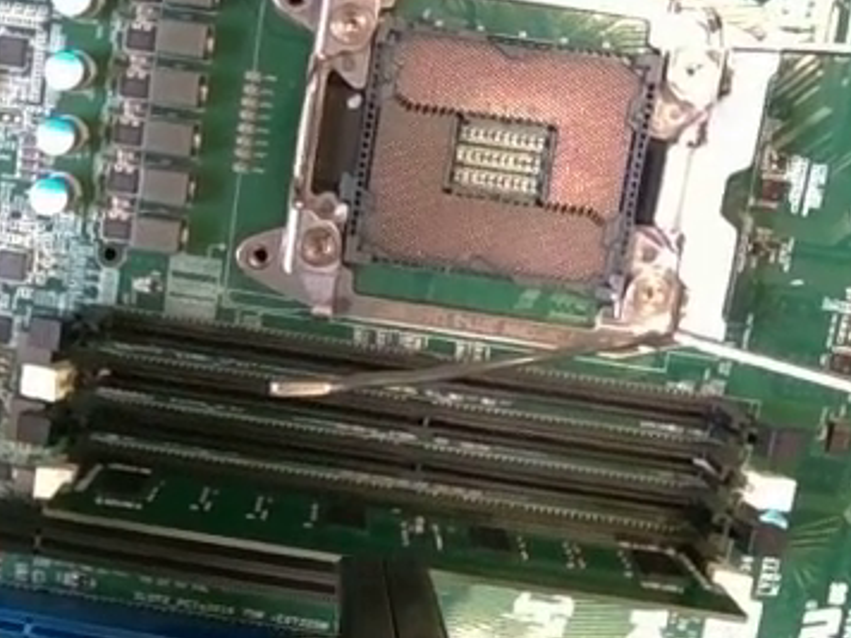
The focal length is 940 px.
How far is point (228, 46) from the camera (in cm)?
20.1
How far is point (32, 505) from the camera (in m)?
0.209
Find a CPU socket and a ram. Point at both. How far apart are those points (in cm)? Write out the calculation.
CPU socket: pixel (496, 144), depth: about 20.0 cm
Ram: pixel (450, 529), depth: about 19.9 cm
Difference in the image plane: about 8.2 cm
Depth difference = 20.0 - 19.9 = 0.1 cm
Distance = sqrt(difference in the image plane^2 + depth difference^2) = sqrt(8.2^2 + 0.1^2) = 8.2 cm
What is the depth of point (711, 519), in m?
0.198
